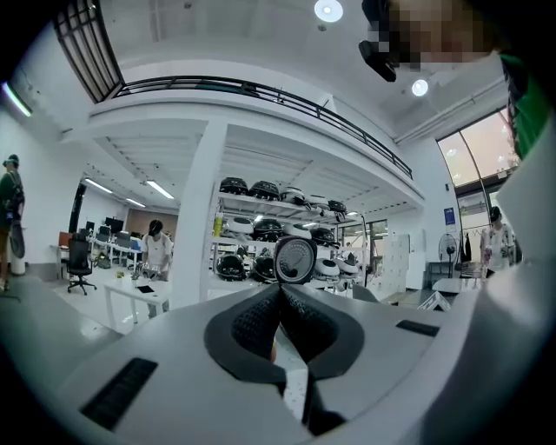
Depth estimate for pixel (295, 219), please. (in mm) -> ~2109 mm.
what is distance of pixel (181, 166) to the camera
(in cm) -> ~242.4 cm.
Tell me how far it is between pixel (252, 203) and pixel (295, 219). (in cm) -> ~88.8 cm.
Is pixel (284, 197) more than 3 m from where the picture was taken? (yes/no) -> No.
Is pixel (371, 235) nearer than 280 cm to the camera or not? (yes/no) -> No.
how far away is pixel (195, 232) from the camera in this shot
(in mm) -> ~989 mm.
